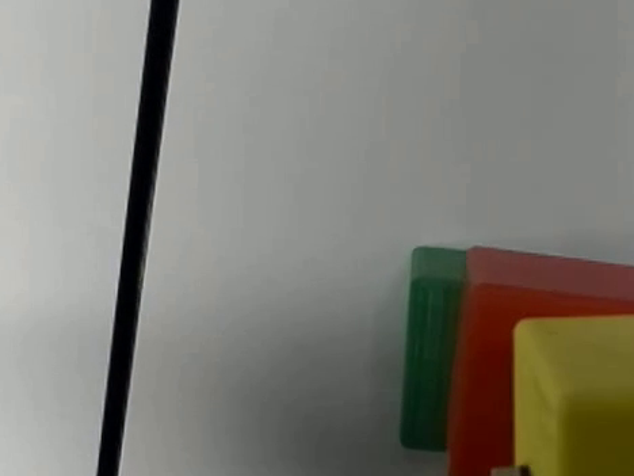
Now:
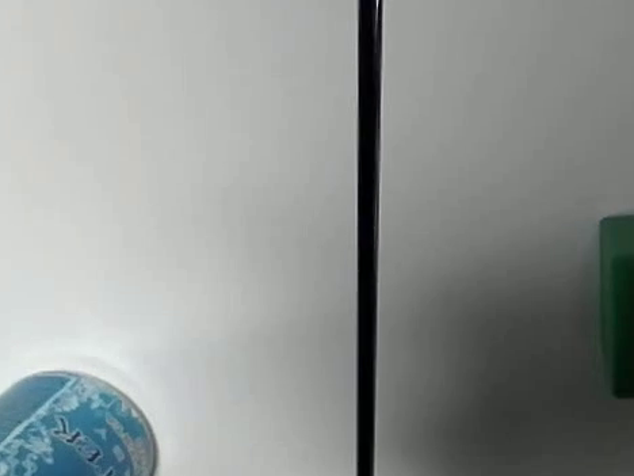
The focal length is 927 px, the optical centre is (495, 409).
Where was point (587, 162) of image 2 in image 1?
[400, 181]
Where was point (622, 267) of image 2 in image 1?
[421, 291]
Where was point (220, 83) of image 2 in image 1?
out of view
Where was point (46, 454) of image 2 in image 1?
out of view
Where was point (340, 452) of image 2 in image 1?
out of view
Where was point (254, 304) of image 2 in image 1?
out of view
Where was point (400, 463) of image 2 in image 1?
out of view
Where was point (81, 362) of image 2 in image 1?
out of view
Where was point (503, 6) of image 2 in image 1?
out of view
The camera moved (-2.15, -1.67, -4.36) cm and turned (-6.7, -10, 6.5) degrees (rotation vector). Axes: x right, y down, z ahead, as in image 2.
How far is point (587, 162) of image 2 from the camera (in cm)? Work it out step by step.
In image 1: (400, 181)
Lens distortion: small
With the camera's turn undone = (400, 181) rotated by (6.7, 10, -6.5) degrees = (529, 67)
Parallax in y = 67 - 162 = -95 px
Pixels from centre = 67 - 409 = -342 px
Depth = (focal length · move down - pixels from centre · move ahead) / parallax = (927 · (-1.67) - (-342) · (-4.36)) / (-95) = (-1548.09 - 1491.12) / (-95) = -3039.21 / (-95) = 32.0 cm
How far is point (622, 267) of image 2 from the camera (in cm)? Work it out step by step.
In image 1: (421, 291)
Lens distortion: small
With the camera's turn undone = (421, 291) rotated by (6.7, 10, -6.5) degrees = (564, 179)
Parallax in y = 179 - 267 = -88 px
Pixels from centre = 179 - 409 = -230 px
Depth = (focal length · move down - pixels from centre · move ahead) / parallax = (927 · (-1.67) - (-230) · (-4.36)) / (-88) = (-1548.09 - 1002.8) / (-88) = -2550.89 / (-88) = 29.0 cm
